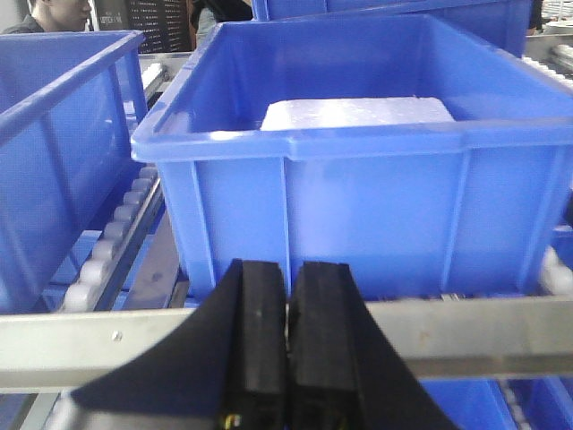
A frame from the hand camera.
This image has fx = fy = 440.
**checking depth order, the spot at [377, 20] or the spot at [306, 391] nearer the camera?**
spot at [306, 391]

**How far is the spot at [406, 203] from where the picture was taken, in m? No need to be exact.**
0.37

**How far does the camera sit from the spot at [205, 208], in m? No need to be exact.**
0.37

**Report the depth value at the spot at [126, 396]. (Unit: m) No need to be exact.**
0.06

